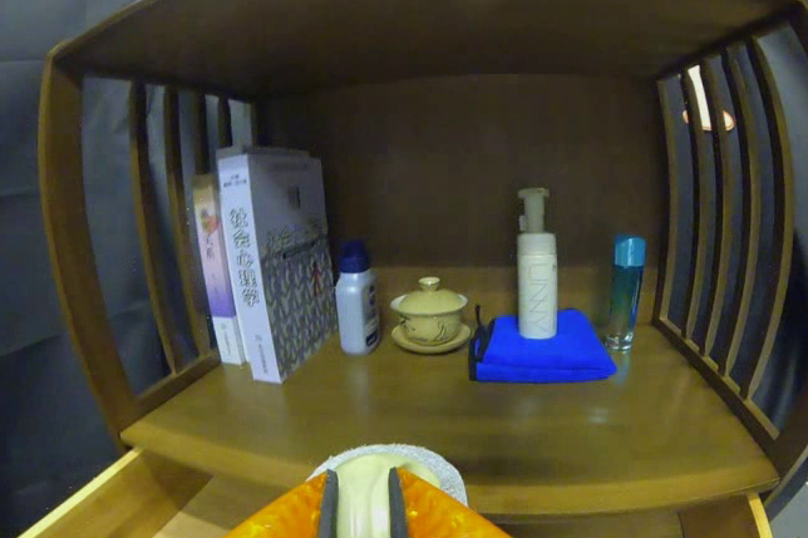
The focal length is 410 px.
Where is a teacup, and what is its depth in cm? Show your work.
Position in the image: (430, 316)
Edges: (392, 315), (467, 315)
Span in pixels = 467 - 392 = 75 px
Physical span ≈ 8.1 cm
Distance = focal length * physical span / span in pixels = 410 * 8.1 / 75 = 44.3 cm
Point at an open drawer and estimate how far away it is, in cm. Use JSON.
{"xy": [109, 529], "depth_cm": 24.7}
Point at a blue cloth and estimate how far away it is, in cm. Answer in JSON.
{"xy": [542, 353], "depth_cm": 37.4}
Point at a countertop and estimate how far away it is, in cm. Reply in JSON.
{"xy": [423, 424], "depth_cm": 31.3}
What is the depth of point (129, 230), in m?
0.83
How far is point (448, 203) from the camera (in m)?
0.49
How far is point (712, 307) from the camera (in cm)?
29.1
